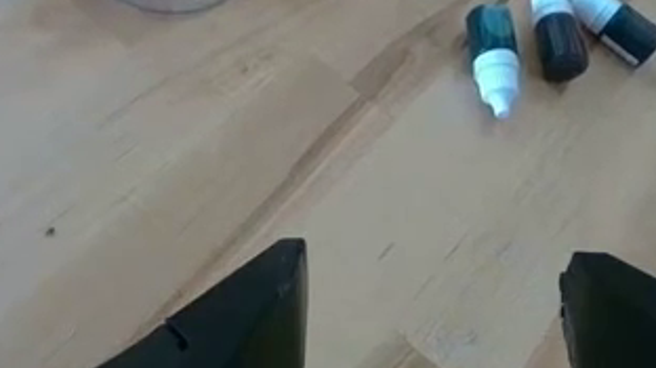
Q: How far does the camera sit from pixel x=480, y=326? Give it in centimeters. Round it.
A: The camera is 23cm from pixel x=480, y=326.
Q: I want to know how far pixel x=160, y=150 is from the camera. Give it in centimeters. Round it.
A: It's roughly 23cm from the lens.
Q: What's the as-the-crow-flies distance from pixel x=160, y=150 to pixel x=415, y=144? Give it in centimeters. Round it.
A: Somewhere around 9cm.
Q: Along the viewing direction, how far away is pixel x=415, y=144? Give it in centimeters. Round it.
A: 25cm or so.
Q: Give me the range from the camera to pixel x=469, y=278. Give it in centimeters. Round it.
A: I'd estimate 23cm.
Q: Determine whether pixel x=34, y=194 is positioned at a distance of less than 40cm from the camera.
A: yes
